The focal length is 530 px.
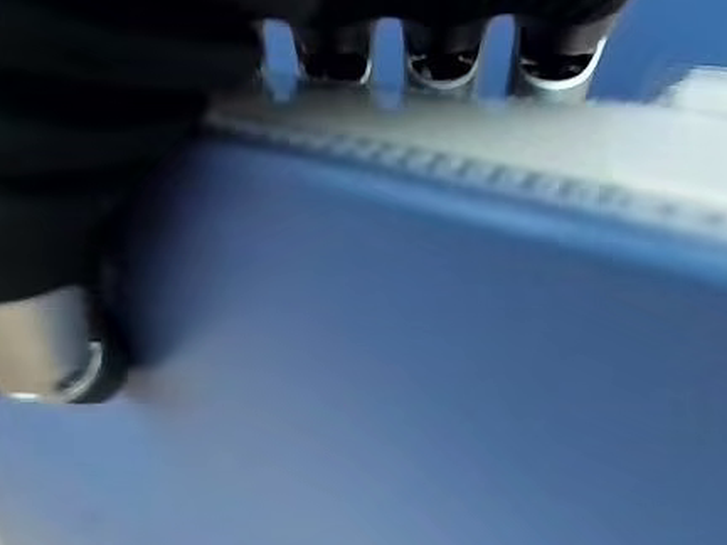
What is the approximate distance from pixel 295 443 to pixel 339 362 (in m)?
0.025

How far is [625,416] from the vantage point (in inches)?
2.77

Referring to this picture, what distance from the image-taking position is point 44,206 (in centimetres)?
6.9

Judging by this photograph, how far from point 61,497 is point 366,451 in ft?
0.345

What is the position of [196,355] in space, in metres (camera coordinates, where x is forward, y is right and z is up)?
(0.098, -0.032, -0.016)

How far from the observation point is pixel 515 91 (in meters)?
0.104

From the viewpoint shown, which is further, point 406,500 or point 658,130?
point 406,500

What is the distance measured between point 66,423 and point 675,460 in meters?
0.123

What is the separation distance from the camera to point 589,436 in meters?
0.073

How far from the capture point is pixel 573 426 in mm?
73

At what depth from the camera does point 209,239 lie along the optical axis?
0.082 m

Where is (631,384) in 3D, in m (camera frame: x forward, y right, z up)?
(0.068, 0.033, -0.014)

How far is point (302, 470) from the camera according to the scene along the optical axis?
100mm

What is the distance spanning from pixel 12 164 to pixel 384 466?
7.2 centimetres

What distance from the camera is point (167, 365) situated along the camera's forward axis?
102 millimetres

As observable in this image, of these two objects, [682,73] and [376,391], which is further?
[682,73]

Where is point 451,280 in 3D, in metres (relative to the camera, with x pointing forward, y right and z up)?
(0.068, 0.011, -0.001)

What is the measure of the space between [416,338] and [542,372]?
0.056ft

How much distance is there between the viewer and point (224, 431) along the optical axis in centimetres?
10.5

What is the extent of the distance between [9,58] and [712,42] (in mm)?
253

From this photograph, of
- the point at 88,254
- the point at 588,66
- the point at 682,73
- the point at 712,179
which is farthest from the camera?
the point at 682,73

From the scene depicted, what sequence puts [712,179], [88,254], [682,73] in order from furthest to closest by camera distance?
[682,73] > [88,254] > [712,179]

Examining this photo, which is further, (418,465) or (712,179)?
(418,465)
